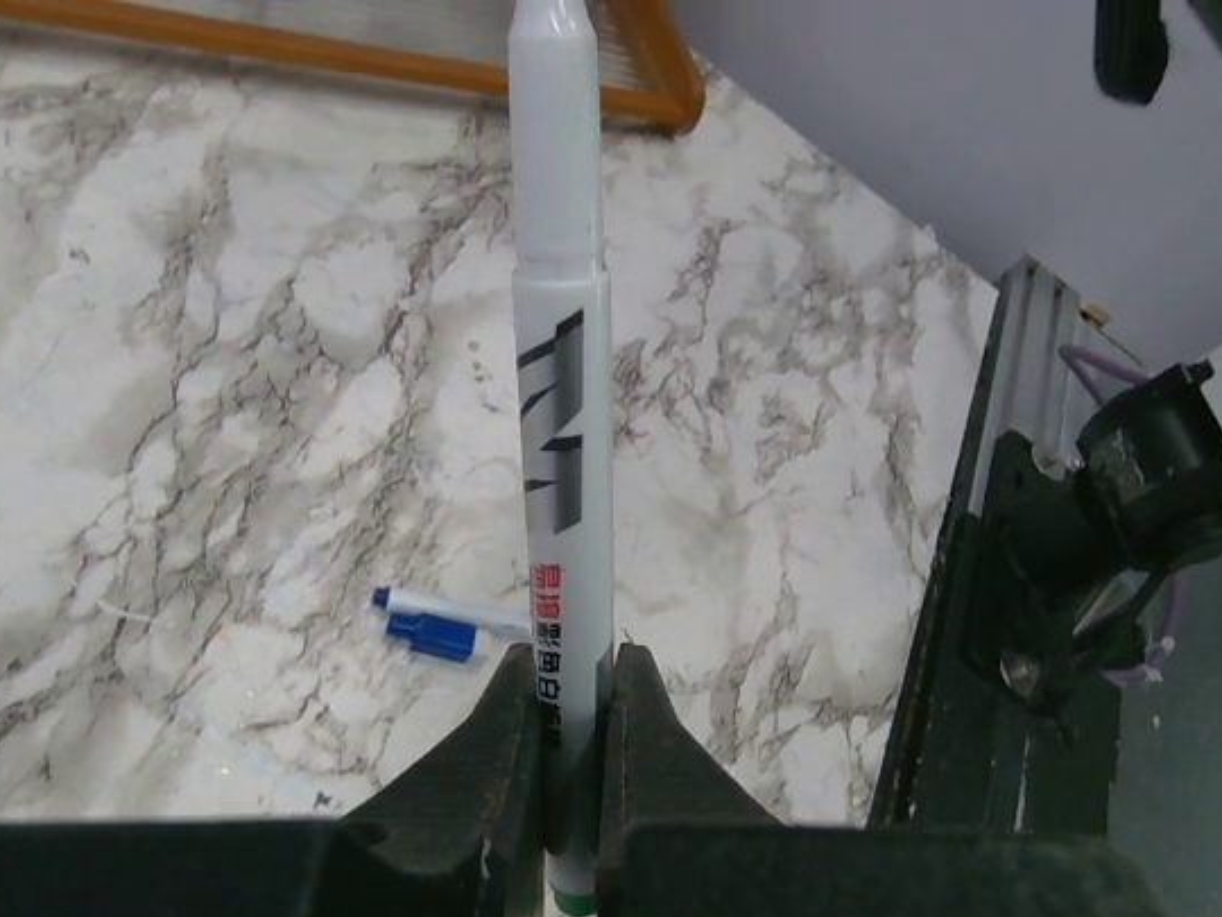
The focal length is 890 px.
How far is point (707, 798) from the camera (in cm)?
8.4
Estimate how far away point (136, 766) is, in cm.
28.6
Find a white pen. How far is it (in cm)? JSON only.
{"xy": [562, 281], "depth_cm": 8.6}
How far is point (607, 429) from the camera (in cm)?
9.6
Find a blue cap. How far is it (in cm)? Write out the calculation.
Position in the image: (435, 635)
Opposite edges: (387, 623), (473, 645)
Size in pixels = √((473 − 387)² + (645 − 623)²) = 89 px
Real size ≈ 3.4 cm
Distance from the camera = focal length × real size ÷ size in pixels = 890 × 3.4 ÷ 89 = 34.0 cm
